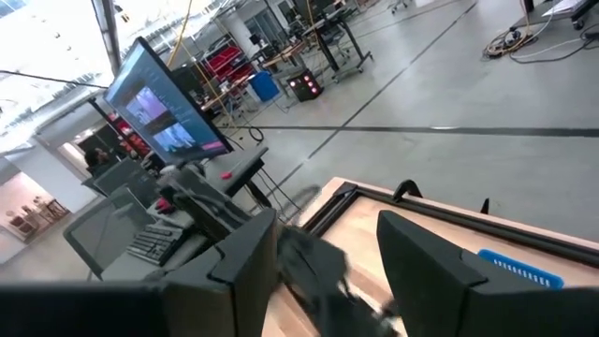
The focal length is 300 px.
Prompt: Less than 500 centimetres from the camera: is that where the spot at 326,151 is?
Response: yep

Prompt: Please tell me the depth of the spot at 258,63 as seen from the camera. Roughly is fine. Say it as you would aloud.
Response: five hundred fifty-seven centimetres

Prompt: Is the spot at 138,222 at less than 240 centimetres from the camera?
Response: yep

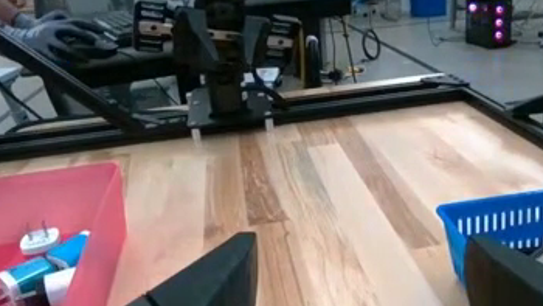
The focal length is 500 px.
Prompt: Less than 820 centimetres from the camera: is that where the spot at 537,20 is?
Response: yep

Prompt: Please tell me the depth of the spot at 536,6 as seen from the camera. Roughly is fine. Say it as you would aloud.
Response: five hundred thirty-four centimetres

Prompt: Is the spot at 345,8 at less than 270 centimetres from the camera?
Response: yep

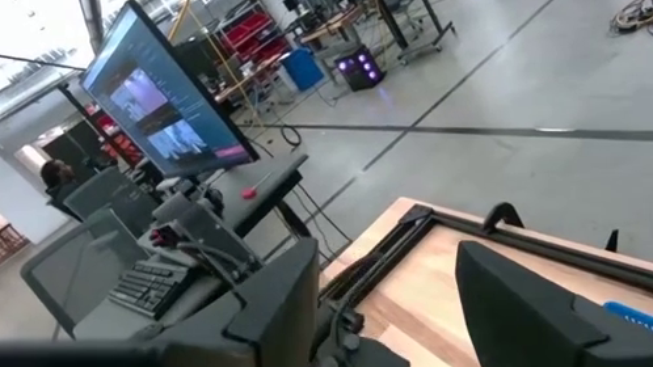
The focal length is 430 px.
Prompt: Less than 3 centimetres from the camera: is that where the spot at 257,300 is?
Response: nope

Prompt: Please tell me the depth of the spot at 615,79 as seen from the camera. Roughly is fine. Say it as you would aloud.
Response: two hundred fifty-nine centimetres

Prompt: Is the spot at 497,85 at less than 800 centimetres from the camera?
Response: yep

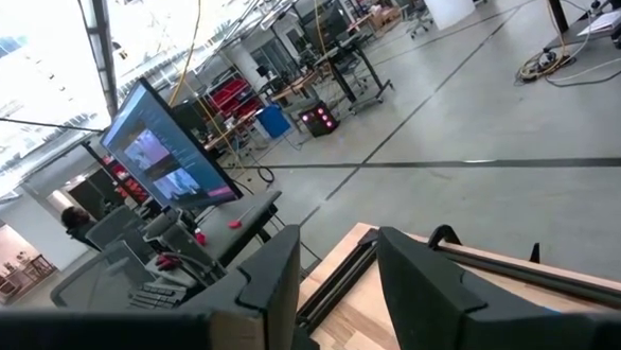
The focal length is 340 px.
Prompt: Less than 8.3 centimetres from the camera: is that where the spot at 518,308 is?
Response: yep

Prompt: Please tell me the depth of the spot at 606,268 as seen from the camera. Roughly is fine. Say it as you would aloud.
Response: one hundred forty-four centimetres

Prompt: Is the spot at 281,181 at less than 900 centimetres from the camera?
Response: yep

